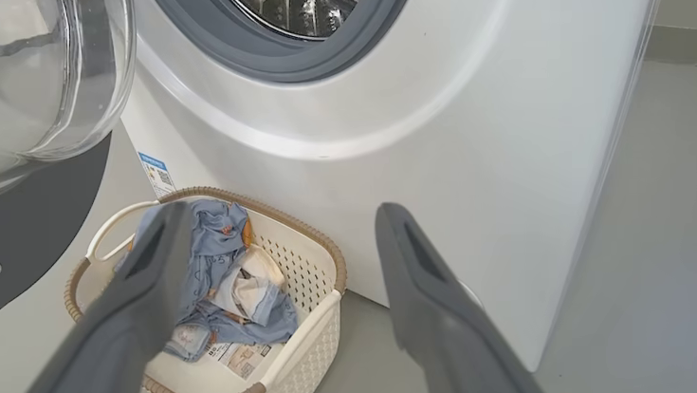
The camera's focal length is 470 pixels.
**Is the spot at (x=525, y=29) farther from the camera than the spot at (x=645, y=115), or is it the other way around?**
The spot at (x=645, y=115)

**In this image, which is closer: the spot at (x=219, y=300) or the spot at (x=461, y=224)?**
The spot at (x=461, y=224)

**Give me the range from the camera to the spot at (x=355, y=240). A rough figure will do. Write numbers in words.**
Five hundred thirteen millimetres

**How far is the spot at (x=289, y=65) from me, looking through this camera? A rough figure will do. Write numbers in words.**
Four hundred eighteen millimetres

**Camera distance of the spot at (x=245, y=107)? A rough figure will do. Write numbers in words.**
Four hundred eighty-nine millimetres

